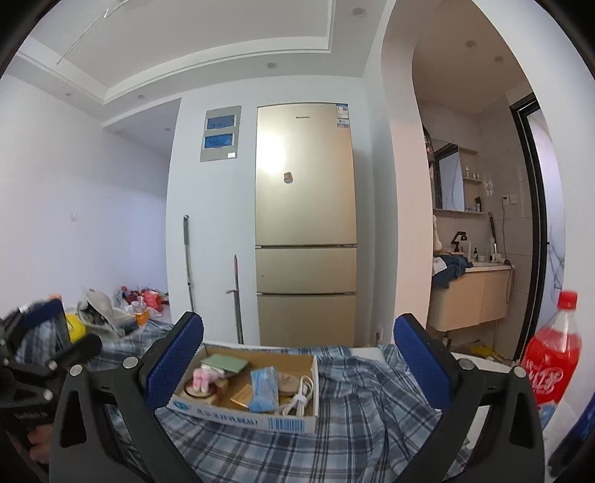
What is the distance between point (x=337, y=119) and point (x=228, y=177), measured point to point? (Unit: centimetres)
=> about 96.4 centimetres
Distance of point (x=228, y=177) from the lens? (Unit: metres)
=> about 1.686 metres
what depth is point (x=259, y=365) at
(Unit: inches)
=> about 16.7 inches
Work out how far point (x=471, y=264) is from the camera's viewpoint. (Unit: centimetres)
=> about 116.7 centimetres
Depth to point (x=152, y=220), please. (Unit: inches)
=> about 120.2 inches
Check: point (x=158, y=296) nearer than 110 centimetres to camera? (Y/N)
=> N
